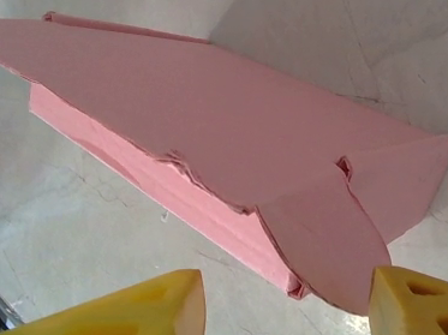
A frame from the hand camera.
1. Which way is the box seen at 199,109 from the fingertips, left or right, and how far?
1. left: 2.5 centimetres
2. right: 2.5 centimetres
1
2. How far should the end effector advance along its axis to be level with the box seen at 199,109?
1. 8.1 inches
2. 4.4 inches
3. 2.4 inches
3
